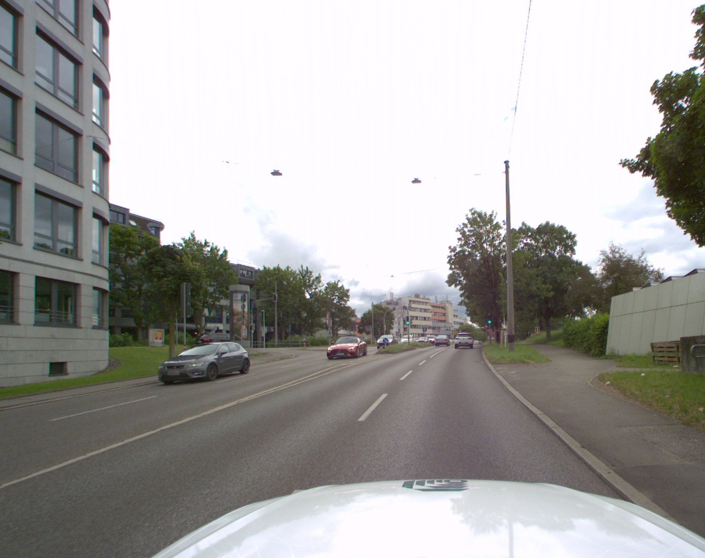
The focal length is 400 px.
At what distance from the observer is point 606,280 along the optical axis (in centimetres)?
2457

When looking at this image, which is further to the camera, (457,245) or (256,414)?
(457,245)

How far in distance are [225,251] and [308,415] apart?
54218 millimetres

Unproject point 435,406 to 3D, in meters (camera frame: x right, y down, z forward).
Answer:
(1.70, 2.56, 7.72)

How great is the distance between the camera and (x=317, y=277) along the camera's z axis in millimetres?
75763

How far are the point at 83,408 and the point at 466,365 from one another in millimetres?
13686

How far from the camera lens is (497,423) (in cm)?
609

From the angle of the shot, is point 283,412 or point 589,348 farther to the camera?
point 589,348

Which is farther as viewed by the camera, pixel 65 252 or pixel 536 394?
pixel 65 252

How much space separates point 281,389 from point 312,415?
3937 millimetres

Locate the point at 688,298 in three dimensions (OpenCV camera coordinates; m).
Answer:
(12.42, 0.61, 12.67)

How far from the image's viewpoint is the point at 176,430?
6.67m

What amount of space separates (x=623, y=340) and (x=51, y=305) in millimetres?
29578

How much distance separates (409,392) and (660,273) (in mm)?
24697

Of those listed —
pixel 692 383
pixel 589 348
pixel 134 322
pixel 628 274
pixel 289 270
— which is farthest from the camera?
pixel 289 270

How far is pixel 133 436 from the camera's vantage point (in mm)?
6451

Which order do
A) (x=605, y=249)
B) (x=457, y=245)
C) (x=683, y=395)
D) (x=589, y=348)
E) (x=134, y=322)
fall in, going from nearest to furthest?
(x=683, y=395) → (x=589, y=348) → (x=605, y=249) → (x=457, y=245) → (x=134, y=322)

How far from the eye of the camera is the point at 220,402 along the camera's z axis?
935 cm

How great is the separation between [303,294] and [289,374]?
57556 millimetres

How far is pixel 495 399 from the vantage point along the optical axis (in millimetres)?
8311

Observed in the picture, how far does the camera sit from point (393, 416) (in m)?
6.98

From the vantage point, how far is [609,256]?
2540cm

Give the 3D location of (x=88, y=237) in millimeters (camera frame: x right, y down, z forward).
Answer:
(-12070, -1706, 21975)
